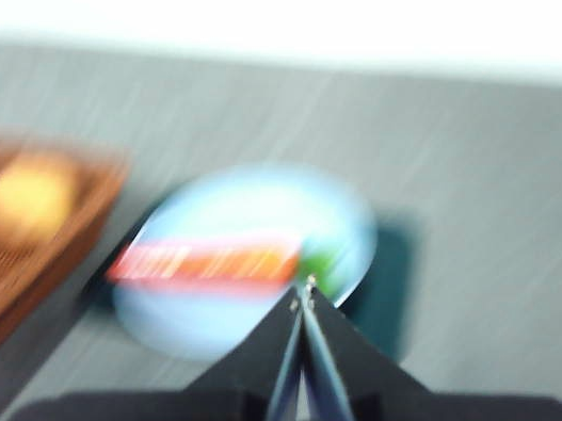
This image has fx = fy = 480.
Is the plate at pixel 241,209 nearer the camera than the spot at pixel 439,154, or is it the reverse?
plate at pixel 241,209
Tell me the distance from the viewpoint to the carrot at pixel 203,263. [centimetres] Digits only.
37.3
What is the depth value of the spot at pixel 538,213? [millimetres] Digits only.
449
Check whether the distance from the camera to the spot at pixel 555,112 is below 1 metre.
Yes
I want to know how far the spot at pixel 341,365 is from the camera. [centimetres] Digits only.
8.7
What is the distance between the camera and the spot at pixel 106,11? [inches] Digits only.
33.6
